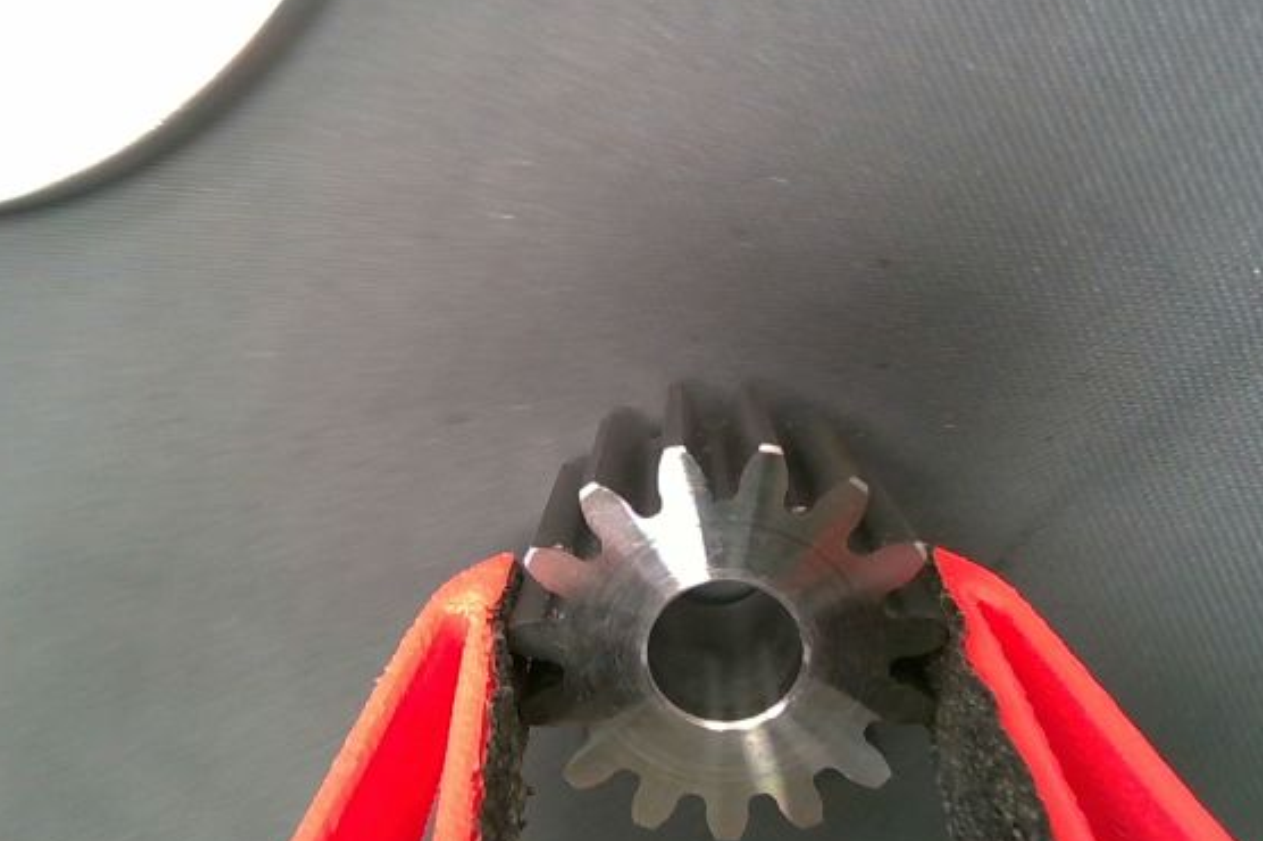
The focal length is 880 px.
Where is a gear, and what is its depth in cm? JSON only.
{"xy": [718, 635], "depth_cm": 9.0}
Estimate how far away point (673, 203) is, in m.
0.105
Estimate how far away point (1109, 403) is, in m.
0.107
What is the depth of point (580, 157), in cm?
10.5
